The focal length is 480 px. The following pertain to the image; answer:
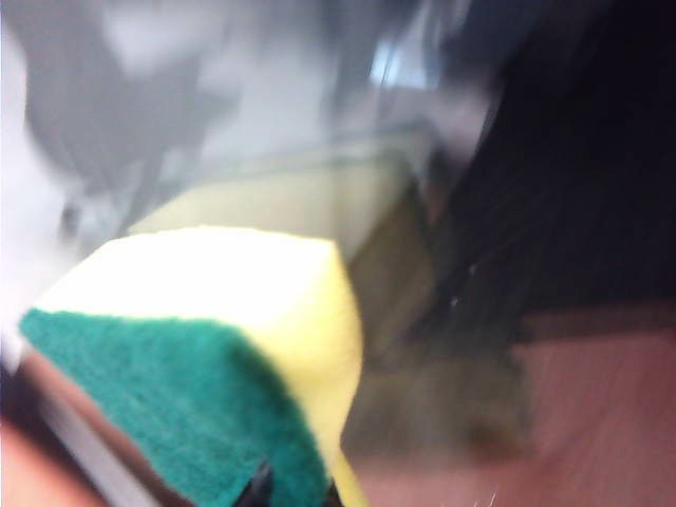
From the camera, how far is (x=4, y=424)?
1.549ft

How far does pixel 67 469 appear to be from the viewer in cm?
44.0

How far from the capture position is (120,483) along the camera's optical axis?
43.0 centimetres

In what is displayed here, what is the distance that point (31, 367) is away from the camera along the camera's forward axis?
1.696 feet

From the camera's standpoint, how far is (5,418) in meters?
0.476

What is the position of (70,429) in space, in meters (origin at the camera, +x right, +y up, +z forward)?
(-0.265, -0.172, 0.467)

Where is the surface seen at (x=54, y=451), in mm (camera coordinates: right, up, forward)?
(-272, -188, 452)

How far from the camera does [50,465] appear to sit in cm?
44.2

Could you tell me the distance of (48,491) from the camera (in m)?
0.421

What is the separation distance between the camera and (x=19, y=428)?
468 millimetres

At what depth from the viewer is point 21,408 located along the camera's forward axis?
0.484 meters

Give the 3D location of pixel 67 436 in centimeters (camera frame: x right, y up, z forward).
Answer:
(-26.5, -17.7, 46.2)
